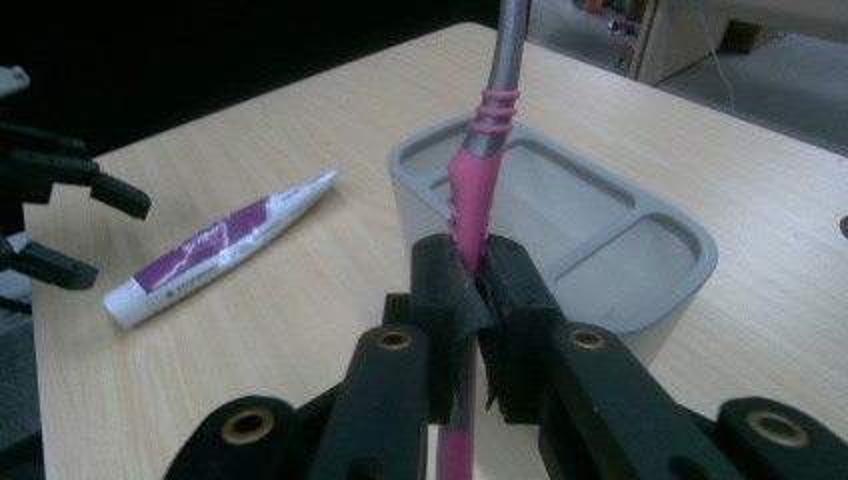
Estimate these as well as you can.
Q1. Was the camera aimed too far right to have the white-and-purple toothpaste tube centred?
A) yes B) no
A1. A) yes

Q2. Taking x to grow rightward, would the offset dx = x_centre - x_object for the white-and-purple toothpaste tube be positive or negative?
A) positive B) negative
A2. A) positive

